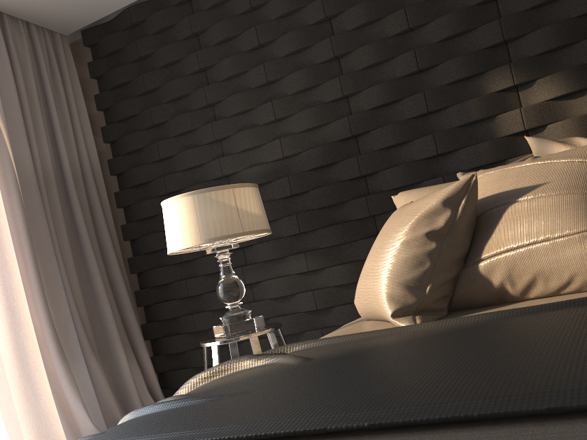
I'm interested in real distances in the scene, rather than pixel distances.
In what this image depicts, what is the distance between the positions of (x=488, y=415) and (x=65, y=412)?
286 centimetres

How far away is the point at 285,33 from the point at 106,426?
2244mm

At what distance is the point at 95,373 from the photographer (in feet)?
10.9

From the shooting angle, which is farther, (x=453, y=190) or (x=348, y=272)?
(x=348, y=272)

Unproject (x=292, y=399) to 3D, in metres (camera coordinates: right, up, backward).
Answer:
(0.00, -0.31, -1.08)

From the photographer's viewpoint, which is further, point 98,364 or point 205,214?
point 98,364

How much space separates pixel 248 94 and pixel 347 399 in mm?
2499

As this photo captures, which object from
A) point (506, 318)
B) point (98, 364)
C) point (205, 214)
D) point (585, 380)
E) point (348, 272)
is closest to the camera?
point (585, 380)

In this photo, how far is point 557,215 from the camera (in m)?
1.54

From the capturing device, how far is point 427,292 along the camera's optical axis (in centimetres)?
165

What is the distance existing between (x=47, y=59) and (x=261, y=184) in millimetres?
1516

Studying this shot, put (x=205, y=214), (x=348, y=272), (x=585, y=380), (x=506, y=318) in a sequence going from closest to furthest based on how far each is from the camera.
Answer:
(x=585, y=380), (x=506, y=318), (x=205, y=214), (x=348, y=272)

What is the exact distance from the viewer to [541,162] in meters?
1.71

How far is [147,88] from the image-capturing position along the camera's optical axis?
3619 mm

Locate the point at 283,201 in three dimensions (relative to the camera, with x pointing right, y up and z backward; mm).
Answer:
(-47, 98, -3219)

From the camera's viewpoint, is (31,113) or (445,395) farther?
(31,113)

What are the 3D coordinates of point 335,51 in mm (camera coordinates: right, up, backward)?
(206, 819, -2988)

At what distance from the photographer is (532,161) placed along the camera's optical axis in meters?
1.75

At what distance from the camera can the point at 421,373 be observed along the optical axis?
39.9 inches

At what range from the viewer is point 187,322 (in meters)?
3.57

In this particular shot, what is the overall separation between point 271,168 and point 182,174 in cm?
59

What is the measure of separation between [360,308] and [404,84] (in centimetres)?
131

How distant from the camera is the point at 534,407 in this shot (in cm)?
74
